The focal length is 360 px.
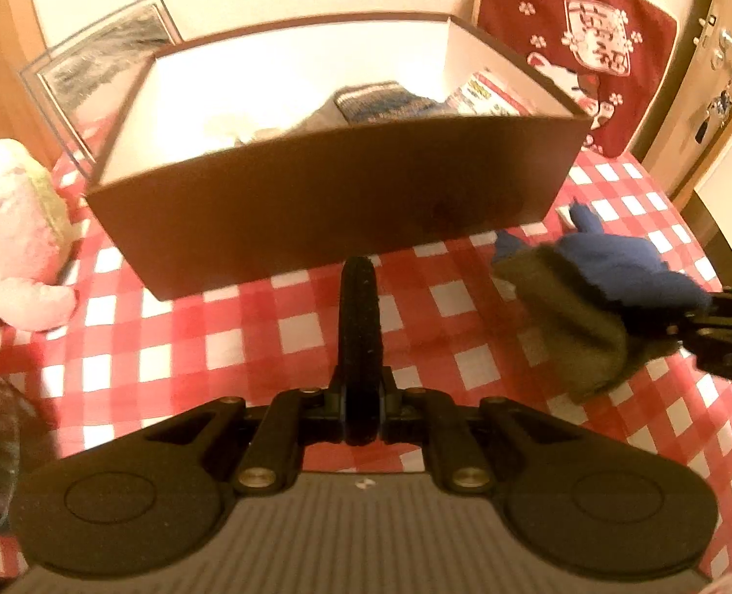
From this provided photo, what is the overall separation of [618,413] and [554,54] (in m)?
0.363

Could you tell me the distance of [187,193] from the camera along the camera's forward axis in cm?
17.6

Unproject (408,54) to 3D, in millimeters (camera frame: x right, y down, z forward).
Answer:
(51, -287, 359)

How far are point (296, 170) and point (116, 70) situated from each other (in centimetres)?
33.7

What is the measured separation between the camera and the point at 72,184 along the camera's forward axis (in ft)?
1.057

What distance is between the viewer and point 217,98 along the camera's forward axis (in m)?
0.343

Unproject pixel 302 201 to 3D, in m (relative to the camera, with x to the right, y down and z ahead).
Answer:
(-0.038, -0.057, 0.208)

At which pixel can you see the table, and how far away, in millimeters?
(473, 365), 236 millimeters

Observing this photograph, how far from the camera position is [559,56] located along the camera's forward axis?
0.292m

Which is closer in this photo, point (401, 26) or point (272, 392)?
point (272, 392)

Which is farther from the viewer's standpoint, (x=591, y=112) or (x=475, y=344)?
(x=591, y=112)

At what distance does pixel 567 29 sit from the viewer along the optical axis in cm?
26.2

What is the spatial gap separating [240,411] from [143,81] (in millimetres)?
324

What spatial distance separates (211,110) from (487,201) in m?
0.322

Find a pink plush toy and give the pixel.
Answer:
(20, 248)

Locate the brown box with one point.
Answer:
(326, 209)

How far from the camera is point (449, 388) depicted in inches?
8.98

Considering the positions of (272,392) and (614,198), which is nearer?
(272,392)

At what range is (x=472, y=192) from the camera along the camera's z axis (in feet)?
0.797

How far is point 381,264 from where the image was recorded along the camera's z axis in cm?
27.4
